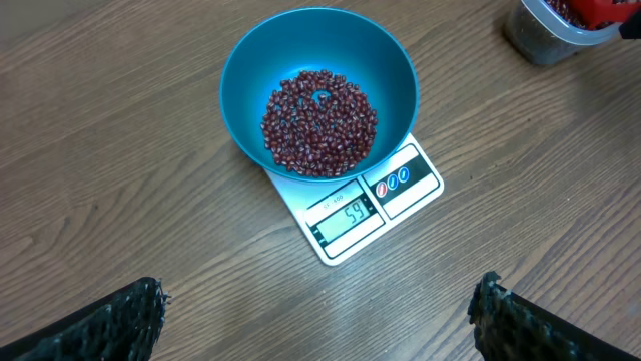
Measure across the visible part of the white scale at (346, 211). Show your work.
Actual size: about 15.1 cm
Edges: (297, 221), (418, 146)
Size in the image = sqrt((418 - 297)^2 + (221 - 146)^2) = 142 px
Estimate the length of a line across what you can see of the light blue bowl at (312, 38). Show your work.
Actual size: about 16.8 cm
Edges: (220, 94), (418, 94)
Size in the image = 418 - 220 = 198 px
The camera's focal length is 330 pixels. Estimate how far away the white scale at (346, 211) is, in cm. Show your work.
Distance = focal length * actual size / size in the image = 330 * 15.1 / 142 = 35.1 cm
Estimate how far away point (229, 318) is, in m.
0.317
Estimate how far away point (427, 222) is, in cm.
34.7
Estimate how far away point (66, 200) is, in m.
0.349
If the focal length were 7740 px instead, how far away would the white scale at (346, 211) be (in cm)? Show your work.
Distance = focal length * actual size / size in the image = 7740 * 15.1 / 142 = 823.1 cm
